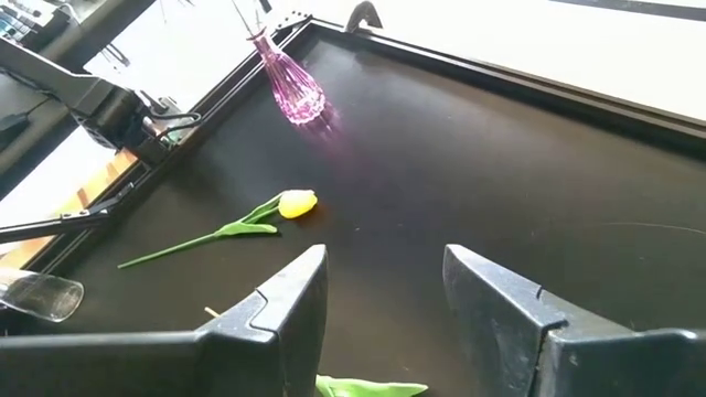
Can you tell if the spot at 371,64 is more than 800 millimetres away from the camera? Yes or no?
No.

Find the distance between the spot at 43,83 and the camera. Answer in millimeters.
The depth is 501 millimetres.

Ranking the spot at 160,330 and the spot at 344,17 by distance from the camera, which comes out farther?
Looks like the spot at 344,17.

Camera-wise, the spot at 672,106 or the spot at 6,51, which is closer?
I'd say the spot at 672,106.

Tell me the distance from the viewpoint to the spot at 259,227. Answer in millimeters.
About 470 millimetres from the camera.

